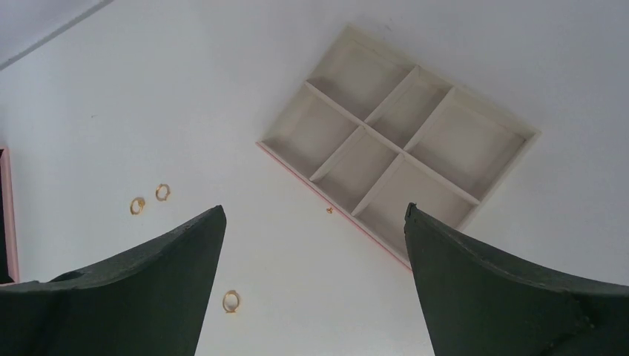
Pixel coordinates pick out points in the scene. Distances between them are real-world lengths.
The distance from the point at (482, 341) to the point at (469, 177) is 249 millimetres.
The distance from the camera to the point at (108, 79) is 480 millimetres.
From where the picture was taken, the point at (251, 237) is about 369 millimetres away.
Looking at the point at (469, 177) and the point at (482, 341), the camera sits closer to the point at (482, 341).
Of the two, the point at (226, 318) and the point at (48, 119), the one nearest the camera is the point at (226, 318).
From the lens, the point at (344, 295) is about 328 millimetres away.
